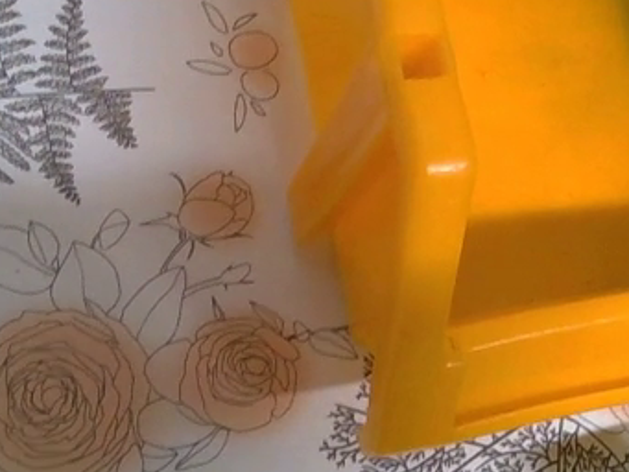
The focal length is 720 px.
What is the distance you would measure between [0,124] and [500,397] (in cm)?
12.7

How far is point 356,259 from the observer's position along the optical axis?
6.18 inches

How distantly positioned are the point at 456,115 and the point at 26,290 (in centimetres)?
10.4

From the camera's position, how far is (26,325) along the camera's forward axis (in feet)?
0.507

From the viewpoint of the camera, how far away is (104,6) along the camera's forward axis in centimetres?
18.2

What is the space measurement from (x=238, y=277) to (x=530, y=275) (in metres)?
0.074

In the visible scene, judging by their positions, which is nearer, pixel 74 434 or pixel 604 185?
pixel 74 434

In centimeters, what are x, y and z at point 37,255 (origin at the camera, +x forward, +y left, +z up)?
(16.0, 6.3, -0.4)

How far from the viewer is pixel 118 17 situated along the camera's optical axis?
7.17 inches

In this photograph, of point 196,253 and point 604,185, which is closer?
point 196,253

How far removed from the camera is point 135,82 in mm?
178

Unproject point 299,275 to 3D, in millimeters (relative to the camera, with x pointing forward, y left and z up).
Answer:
(173, 4, -10)

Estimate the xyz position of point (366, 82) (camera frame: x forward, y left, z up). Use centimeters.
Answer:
(11.5, -0.8, 2.4)

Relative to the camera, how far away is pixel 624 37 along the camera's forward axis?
0.214 meters

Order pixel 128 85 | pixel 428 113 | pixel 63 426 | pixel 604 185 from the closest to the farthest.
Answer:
1. pixel 428 113
2. pixel 63 426
3. pixel 128 85
4. pixel 604 185

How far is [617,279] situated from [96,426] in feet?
0.440

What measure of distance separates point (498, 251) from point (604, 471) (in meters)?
0.059

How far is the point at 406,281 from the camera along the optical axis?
0.110m

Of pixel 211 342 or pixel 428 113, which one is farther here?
pixel 211 342

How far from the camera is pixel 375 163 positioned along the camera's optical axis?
122mm

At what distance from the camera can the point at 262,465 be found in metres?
0.158

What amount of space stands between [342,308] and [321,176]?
3.7cm

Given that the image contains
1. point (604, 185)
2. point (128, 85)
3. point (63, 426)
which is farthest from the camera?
point (604, 185)
